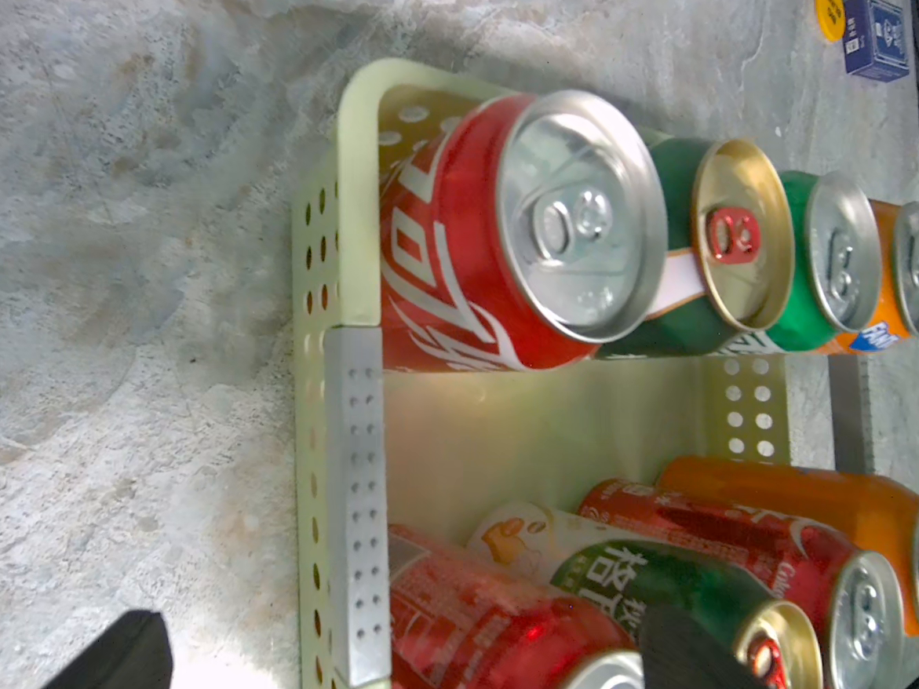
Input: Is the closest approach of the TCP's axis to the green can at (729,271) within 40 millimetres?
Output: No
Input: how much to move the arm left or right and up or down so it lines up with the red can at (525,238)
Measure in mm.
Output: 26 millimetres right, 55 millimetres up
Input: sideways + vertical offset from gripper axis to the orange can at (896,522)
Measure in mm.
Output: 193 millimetres right, 65 millimetres down
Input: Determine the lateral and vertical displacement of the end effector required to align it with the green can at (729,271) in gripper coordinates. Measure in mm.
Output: 93 millimetres right, 36 millimetres up
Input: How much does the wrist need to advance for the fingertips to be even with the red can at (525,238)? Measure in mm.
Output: Approx. 48 millimetres
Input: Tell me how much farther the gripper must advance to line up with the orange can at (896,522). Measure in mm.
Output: Approx. 91 millimetres
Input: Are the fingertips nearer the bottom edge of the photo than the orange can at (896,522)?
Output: Yes
